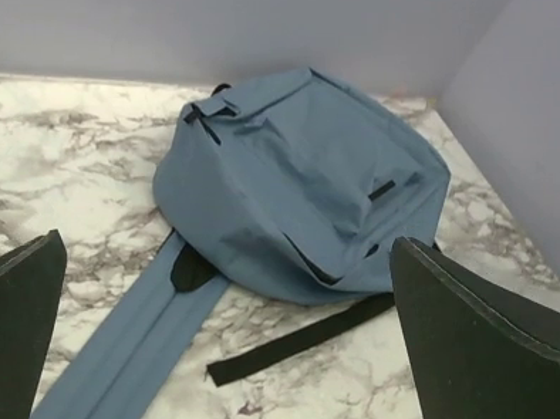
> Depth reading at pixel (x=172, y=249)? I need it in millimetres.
About 653 mm.
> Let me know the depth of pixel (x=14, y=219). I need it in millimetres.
603 mm.
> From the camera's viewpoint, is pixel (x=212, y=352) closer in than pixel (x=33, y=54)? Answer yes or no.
yes
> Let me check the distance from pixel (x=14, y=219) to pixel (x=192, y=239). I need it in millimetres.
My estimate is 198 mm.
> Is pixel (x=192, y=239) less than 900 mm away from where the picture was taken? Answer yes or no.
yes
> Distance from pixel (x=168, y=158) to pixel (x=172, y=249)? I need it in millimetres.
About 111 mm.
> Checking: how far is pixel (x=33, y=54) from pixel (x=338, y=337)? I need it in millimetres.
Close to 546 mm.
